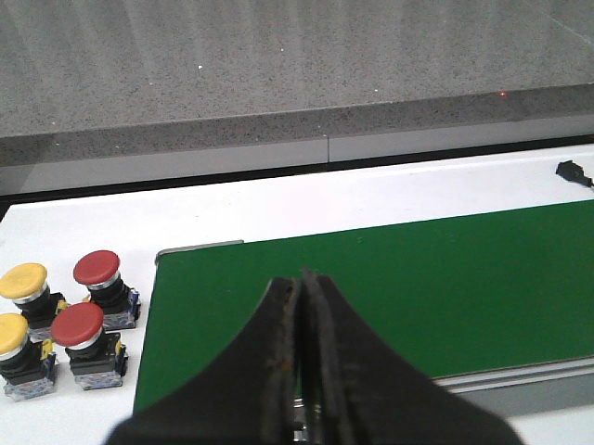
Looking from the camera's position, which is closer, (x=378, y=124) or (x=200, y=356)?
(x=200, y=356)

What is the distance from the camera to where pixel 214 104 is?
1.824 ft

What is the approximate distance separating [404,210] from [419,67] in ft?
0.668

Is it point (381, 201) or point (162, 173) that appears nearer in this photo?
point (381, 201)

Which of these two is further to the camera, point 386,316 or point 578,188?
point 578,188

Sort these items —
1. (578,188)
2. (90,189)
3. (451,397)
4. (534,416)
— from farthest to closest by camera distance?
1. (90,189)
2. (578,188)
3. (534,416)
4. (451,397)

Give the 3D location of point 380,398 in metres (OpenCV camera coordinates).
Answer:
(0.011, 0.027, 0.063)

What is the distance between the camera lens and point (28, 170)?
56.5 cm

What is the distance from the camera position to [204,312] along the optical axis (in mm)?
355

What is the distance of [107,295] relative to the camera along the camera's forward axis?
1.313 feet

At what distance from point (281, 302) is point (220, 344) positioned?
0.826ft

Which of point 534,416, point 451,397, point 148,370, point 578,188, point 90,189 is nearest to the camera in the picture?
point 451,397

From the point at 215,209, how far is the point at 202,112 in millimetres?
118

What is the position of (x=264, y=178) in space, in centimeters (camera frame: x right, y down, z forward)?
(-4.5, -3.1, 60.3)

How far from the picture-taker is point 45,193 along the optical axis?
592mm

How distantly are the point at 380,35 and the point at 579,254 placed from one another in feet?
1.477

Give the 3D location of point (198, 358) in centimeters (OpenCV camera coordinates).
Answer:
(-7.1, 11.1, 32.6)

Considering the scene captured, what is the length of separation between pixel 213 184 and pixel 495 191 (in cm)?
35.0

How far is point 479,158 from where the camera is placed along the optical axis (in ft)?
1.969

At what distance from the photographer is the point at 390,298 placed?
0.355m

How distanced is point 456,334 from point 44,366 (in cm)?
32.3

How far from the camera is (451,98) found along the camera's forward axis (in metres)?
0.540

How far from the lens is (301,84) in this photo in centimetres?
58.4
